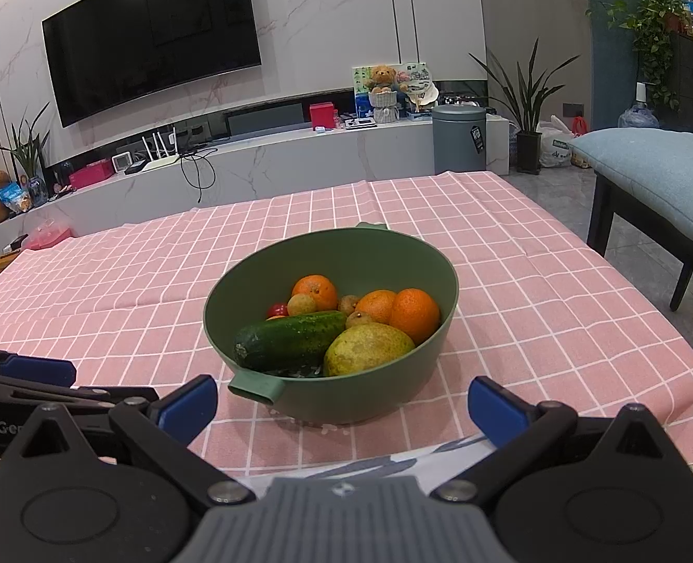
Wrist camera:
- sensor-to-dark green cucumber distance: 28.1 cm
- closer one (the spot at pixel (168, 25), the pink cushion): not found
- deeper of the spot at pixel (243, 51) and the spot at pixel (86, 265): the spot at pixel (243, 51)
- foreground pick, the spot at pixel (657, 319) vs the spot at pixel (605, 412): the spot at pixel (605, 412)
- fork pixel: no fork visible
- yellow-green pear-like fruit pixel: (364, 349)
